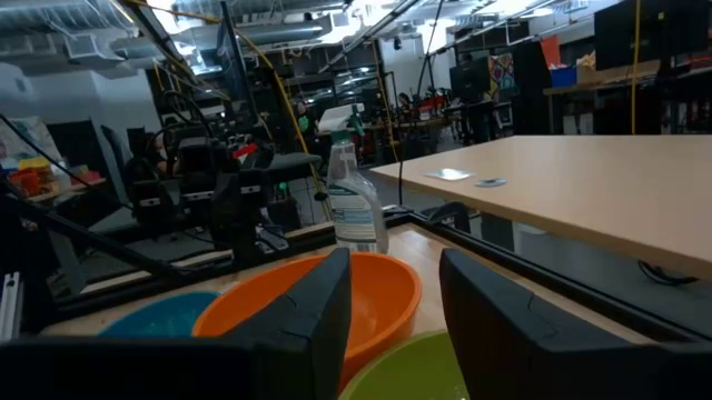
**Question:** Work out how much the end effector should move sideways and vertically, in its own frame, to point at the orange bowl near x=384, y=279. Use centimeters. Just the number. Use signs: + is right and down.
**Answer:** 1.9, 17.4

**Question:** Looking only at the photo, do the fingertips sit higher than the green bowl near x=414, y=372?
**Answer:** yes

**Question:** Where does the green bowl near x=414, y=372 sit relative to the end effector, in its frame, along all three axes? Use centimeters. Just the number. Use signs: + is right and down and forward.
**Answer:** 3.4, 17.4, 12.5

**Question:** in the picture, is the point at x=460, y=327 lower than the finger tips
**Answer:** yes

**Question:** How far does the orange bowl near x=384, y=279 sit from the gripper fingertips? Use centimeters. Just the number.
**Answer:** 31.4

